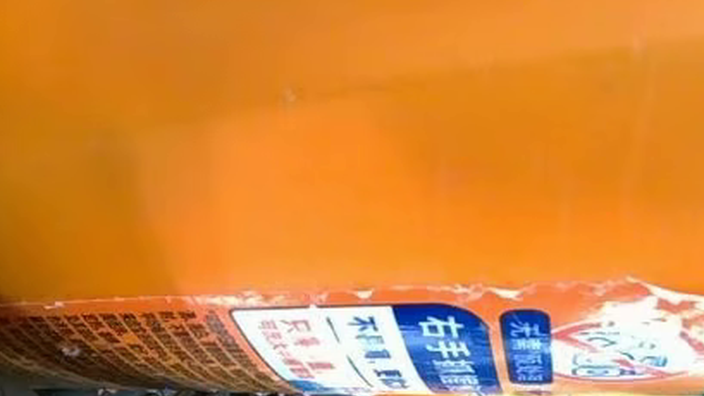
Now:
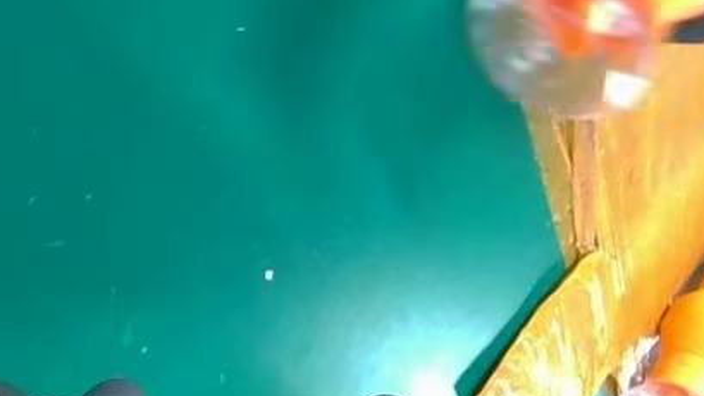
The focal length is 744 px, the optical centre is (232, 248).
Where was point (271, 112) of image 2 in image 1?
out of view
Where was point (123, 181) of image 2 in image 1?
out of view
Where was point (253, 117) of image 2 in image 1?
out of view
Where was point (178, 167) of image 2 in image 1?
out of view
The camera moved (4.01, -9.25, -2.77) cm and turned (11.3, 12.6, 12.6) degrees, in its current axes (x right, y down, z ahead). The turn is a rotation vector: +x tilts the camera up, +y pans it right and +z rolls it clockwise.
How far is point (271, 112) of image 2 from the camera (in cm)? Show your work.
In image 1: out of view, so can't triangulate
Estimated depth: about 25.8 cm
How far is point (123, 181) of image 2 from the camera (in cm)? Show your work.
In image 1: out of view, so can't triangulate
Estimated depth: about 23.2 cm
